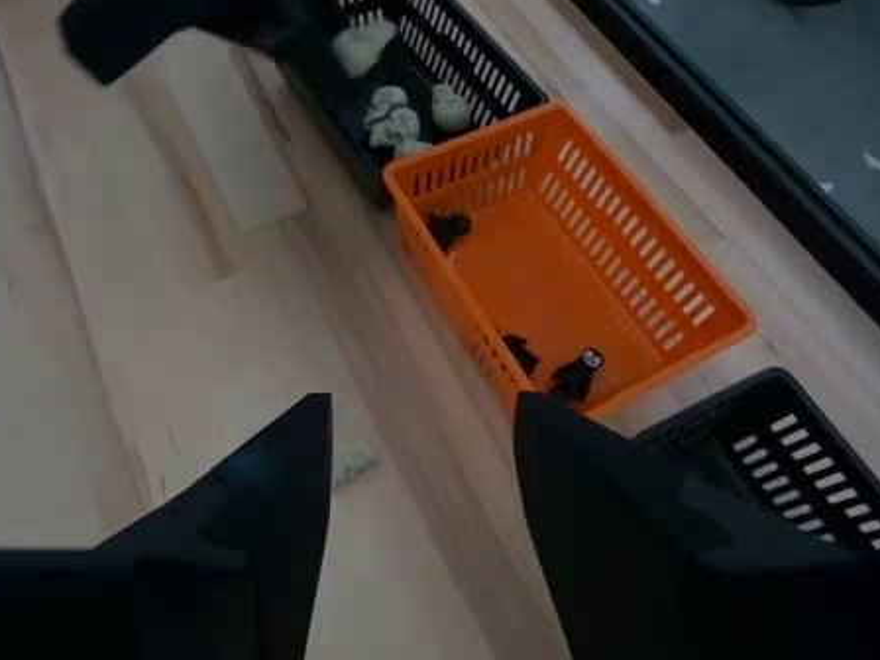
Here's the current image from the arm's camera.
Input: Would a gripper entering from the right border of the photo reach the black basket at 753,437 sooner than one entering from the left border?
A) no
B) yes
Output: B) yes
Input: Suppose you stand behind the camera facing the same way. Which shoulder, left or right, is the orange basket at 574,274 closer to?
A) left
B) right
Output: B) right
